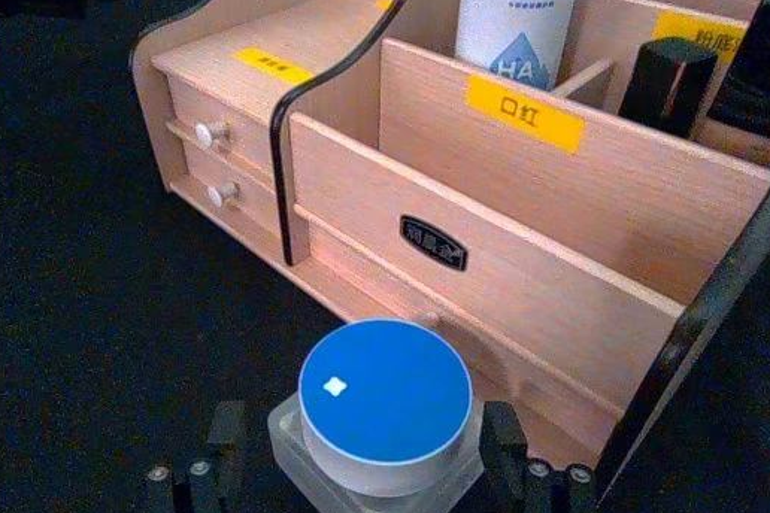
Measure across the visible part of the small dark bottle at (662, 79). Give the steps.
Physical size ≈ 2.5 cm
Edges: (633, 69), (703, 94)
Size in pixels = √((703 - 633)² + (94 - 69)²) = 74 px
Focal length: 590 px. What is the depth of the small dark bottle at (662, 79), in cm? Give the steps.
Depth = focal length · physical size / size in pixels = 590 · 2.5 / 74 = 19.9 cm
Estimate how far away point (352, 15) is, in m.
0.344
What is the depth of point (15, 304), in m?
0.288
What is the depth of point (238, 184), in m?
0.314
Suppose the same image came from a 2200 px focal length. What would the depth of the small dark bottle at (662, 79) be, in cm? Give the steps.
Depth = focal length · physical size / size in pixels = 2200 · 2.5 / 74 = 74.3 cm
